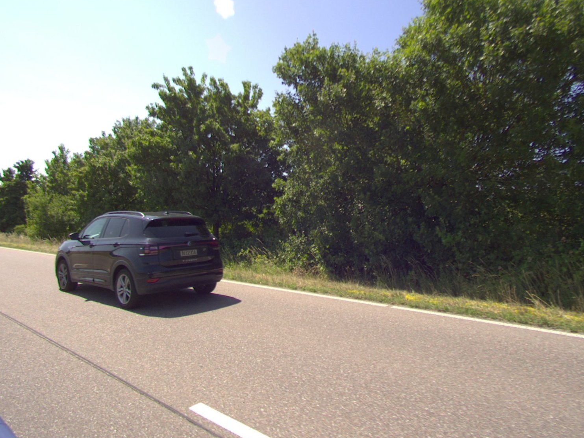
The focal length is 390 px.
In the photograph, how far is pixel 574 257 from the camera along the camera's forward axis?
765 centimetres

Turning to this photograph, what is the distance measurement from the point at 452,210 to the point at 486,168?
3.77 ft

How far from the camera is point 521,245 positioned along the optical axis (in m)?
8.51

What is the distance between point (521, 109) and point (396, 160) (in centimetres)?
291

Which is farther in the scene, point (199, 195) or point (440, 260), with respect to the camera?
point (199, 195)

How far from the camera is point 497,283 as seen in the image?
8125 mm

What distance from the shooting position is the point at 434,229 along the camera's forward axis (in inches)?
367

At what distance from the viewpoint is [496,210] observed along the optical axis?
1021 cm

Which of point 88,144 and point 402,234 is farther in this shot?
point 88,144

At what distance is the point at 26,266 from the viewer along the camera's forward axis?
1254cm

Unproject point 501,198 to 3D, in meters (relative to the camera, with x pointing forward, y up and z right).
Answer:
(9.20, 0.46, 4.90)

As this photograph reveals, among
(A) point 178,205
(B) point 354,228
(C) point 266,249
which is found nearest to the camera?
(C) point 266,249

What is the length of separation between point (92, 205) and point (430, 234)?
20.0 m

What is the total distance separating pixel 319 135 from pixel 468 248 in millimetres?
5327

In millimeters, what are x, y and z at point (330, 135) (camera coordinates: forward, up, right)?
(10581, 2190, 1043)

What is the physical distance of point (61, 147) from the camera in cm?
3015

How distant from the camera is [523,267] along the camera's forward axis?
314 inches

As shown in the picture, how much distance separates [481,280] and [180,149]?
12031mm

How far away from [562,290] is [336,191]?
647 cm

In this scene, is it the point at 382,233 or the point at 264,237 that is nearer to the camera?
the point at 264,237

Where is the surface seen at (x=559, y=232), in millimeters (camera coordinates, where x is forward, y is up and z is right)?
(8978, -309, 6091)

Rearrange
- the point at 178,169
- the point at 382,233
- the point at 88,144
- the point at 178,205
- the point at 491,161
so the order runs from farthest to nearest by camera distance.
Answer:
the point at 88,144, the point at 178,205, the point at 178,169, the point at 382,233, the point at 491,161

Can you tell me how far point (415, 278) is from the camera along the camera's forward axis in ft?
30.2
